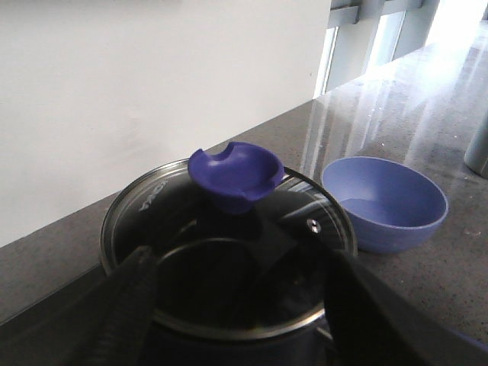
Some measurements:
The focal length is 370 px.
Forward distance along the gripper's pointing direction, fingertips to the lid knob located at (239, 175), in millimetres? 130 mm.
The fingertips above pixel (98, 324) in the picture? Yes.
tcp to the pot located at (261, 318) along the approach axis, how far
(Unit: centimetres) 5.9 cm.
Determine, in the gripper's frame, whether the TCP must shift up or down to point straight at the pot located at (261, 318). Down.
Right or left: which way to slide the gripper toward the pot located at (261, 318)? Right.
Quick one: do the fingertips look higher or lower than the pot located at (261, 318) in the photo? Higher.
